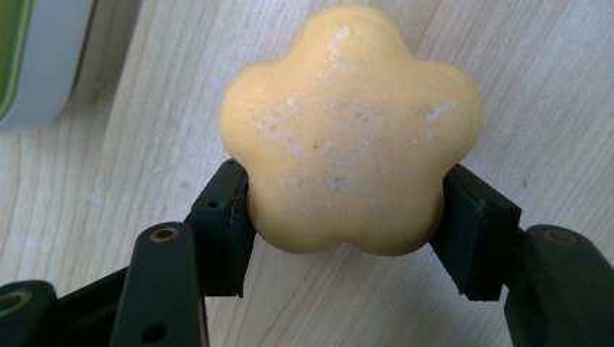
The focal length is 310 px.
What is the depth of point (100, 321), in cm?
6.2
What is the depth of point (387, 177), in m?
0.073
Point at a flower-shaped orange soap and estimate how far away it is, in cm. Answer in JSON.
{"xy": [351, 120], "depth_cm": 7.0}
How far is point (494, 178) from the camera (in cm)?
10.7
